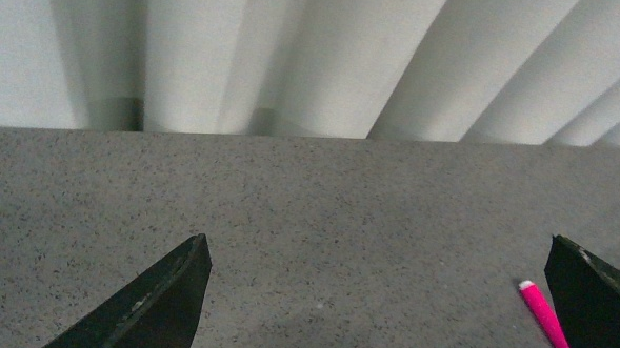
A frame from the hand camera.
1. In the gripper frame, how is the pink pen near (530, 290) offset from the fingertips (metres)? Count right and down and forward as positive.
0.183, 0.244, 0.217
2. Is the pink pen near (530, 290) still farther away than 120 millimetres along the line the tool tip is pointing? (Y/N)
Y.
